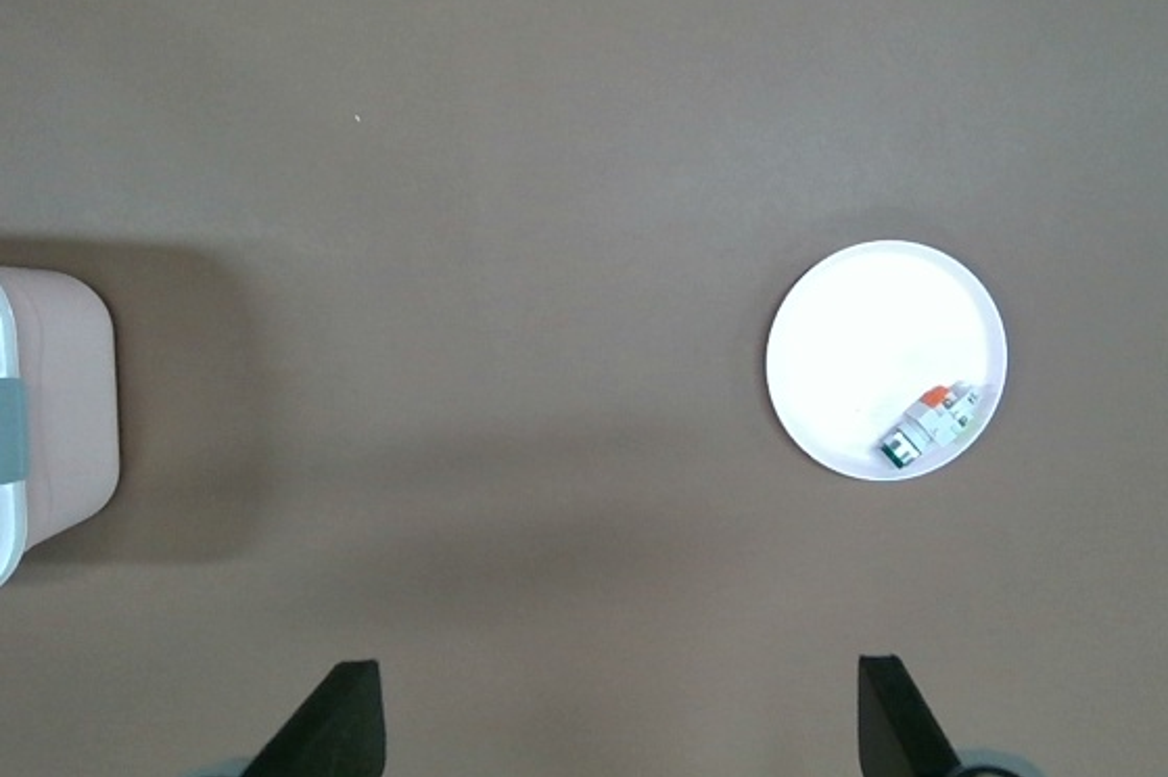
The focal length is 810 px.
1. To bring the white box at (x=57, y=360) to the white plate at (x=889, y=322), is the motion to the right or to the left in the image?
right
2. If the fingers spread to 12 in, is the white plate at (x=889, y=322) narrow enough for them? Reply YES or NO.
YES
